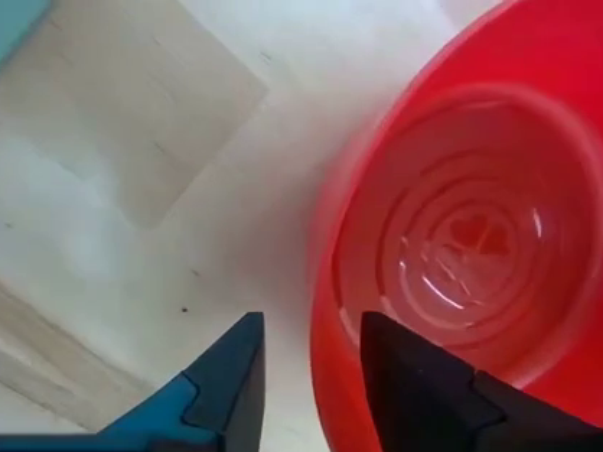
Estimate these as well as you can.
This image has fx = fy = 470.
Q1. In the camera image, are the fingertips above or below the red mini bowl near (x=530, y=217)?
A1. below

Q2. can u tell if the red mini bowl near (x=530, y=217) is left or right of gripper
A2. right

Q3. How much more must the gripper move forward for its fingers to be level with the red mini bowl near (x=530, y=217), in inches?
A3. 1.2 inches

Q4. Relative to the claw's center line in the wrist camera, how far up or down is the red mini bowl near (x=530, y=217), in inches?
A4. up by 0.8 inches

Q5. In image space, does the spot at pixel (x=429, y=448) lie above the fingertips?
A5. no

